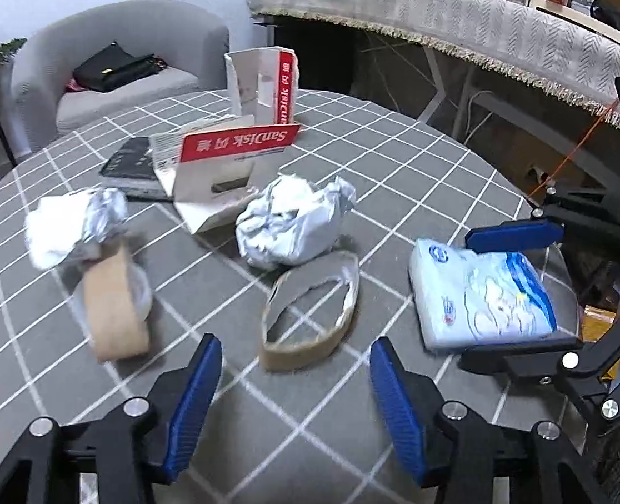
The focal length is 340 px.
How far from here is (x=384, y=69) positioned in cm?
145.4

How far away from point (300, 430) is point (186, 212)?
12.7 cm

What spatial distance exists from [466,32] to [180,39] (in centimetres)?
91.1

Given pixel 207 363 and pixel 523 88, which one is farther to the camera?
pixel 523 88

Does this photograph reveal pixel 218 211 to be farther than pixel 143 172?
No

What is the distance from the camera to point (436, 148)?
292mm

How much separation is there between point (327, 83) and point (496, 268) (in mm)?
1647

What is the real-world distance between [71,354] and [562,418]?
0.23 meters

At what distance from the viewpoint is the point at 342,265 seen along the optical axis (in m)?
0.16

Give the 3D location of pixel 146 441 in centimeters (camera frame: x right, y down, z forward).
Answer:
(-3.8, 4.4, 6.4)

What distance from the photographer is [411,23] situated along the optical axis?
75.7cm

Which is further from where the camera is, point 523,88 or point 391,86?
point 391,86

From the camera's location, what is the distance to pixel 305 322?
0.499 feet

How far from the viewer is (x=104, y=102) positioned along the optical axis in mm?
828

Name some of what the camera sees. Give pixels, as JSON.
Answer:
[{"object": "cardboard ring", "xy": [309, 312]}]

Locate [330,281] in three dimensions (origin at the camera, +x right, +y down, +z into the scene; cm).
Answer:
(1.0, 1.5, 16.9)

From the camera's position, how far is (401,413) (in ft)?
0.28

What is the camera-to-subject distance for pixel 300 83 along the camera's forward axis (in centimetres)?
150.0
